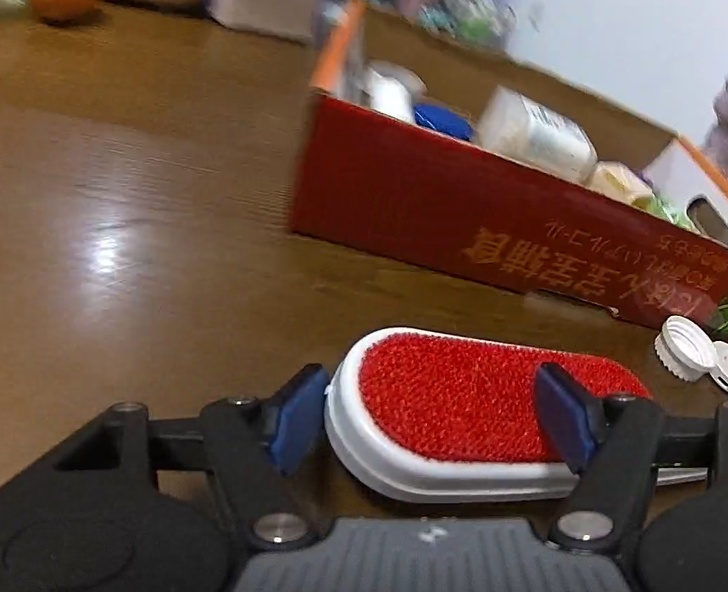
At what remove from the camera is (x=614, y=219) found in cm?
22.8

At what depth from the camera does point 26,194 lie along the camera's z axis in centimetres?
20.6

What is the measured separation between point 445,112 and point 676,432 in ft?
1.095

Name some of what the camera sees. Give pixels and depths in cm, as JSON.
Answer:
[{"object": "lint brush", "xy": [458, 397], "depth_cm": 15.3}, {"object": "caps", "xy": [705, 357], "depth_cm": 24.9}, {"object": "red cardboard box", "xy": [473, 215], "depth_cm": 23.3}]

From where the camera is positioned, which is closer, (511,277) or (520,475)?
(520,475)

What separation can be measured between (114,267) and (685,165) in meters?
0.456

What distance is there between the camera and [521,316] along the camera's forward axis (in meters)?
0.254

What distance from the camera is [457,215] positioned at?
233 millimetres

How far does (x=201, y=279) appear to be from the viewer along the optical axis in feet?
0.686

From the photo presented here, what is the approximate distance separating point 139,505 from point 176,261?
0.524 ft

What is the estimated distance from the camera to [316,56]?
44.0 centimetres

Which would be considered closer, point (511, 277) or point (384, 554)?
point (384, 554)

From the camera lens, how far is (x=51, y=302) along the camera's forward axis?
17.4 cm

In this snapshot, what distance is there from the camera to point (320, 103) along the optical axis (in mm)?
200

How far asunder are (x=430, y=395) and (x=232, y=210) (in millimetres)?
144

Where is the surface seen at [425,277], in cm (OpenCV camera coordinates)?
(3.0, -0.9, 25.3)

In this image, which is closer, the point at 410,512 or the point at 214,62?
the point at 410,512

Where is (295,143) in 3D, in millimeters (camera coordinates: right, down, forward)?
(-44, -92, 310)
